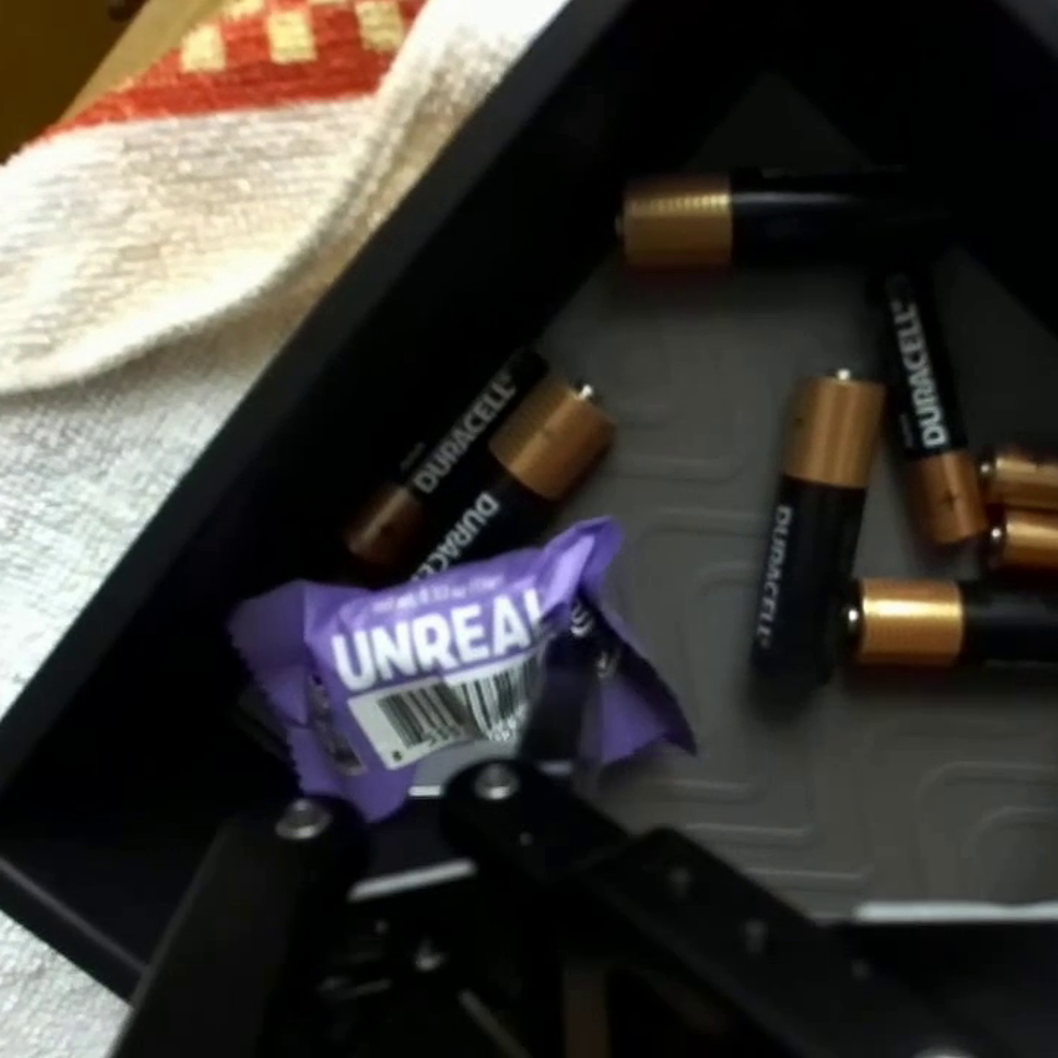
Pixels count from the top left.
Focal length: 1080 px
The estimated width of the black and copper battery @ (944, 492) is 1.1 cm.
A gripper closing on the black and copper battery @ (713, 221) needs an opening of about 1.2 cm.
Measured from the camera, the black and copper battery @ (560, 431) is 16.1 cm away.
